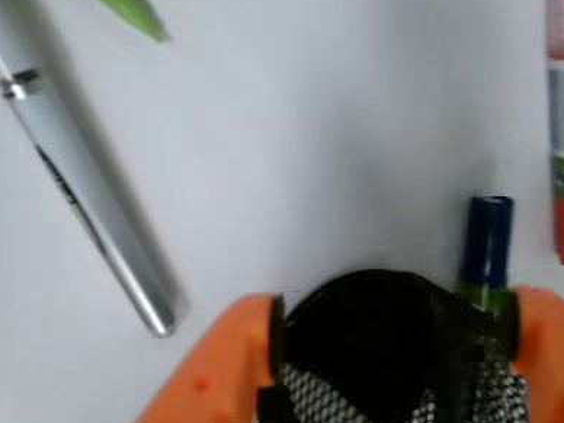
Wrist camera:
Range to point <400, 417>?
Estimated at 15.7 cm.
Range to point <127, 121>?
Estimated at 13.8 cm.
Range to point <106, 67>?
Estimated at 13.3 cm.
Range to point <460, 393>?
Estimated at 14.8 cm.
